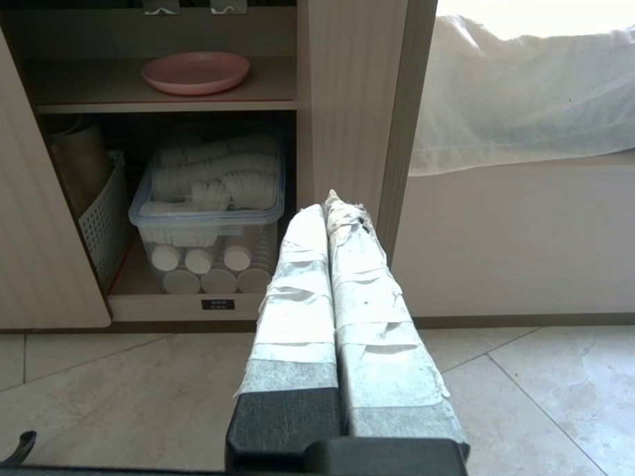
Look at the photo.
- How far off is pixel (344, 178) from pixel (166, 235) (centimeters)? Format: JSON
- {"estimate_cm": 42.3}
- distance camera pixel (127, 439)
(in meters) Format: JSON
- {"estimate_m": 0.787}
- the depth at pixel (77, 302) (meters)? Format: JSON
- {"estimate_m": 0.875}
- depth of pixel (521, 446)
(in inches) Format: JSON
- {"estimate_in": 32.2}
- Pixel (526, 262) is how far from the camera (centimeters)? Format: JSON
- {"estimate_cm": 93.0}
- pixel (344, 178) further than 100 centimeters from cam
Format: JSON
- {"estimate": false}
